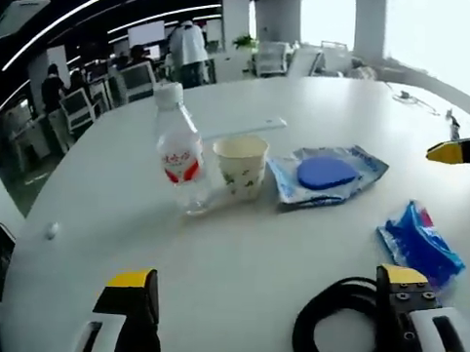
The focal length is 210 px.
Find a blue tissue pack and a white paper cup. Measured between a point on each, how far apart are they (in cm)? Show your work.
Blue tissue pack: pixel (412, 240), depth ≈ 21.1 cm
White paper cup: pixel (246, 164), depth ≈ 25.5 cm
Gap in the image plane ≈ 23.9 cm
Depth gap = 25.5 - 21.1 = 4.4 cm
Total distance = √(gap in the image plane² + depth gap²) = √(23.9² + 4.4²) = 24.3 cm
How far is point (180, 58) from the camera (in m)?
2.140
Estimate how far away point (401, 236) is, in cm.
22.5
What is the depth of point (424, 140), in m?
0.467
